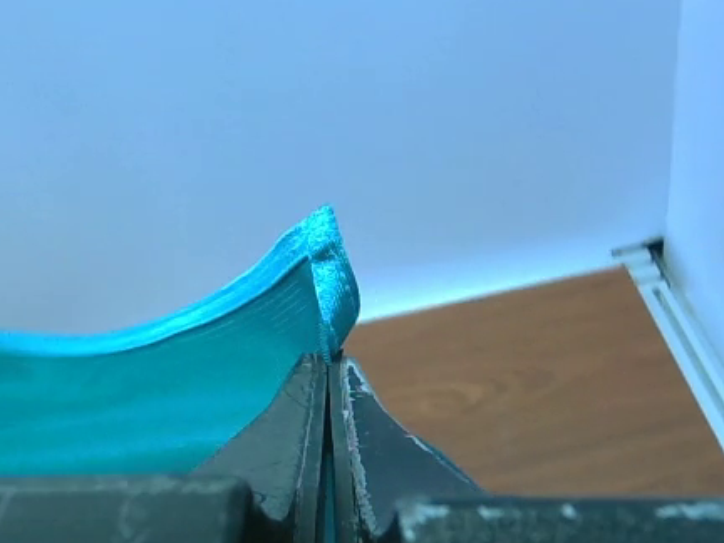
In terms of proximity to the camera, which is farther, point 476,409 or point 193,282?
point 193,282

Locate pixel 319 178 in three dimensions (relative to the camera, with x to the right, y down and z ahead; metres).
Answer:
(-0.050, -0.106, 0.760)

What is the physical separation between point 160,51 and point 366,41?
0.205m

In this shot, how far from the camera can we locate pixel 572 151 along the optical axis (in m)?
0.762

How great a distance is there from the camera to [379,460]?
0.085m

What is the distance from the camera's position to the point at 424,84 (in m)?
0.696

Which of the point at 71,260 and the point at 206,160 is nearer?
the point at 206,160

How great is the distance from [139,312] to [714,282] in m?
0.697

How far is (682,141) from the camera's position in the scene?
0.730 m

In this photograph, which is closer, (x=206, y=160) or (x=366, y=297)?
(x=206, y=160)

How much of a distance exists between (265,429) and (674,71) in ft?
2.421

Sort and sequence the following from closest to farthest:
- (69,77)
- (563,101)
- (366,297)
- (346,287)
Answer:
(346,287), (69,77), (563,101), (366,297)

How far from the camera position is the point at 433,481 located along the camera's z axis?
0.257 ft

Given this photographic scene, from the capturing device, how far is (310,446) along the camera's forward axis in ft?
0.298

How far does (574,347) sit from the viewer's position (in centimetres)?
74.9

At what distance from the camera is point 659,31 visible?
0.676m

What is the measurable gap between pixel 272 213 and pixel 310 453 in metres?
0.712

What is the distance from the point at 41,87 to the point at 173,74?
13.8 cm

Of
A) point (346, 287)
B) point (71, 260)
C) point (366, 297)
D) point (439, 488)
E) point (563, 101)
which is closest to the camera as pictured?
point (439, 488)

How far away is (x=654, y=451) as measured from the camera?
63.7cm

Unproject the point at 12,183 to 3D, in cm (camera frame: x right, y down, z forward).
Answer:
(-39.7, -10.0, 73.2)

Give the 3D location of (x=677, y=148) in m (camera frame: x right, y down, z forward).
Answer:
(0.352, -0.137, 0.750)

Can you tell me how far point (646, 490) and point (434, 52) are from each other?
0.468 meters
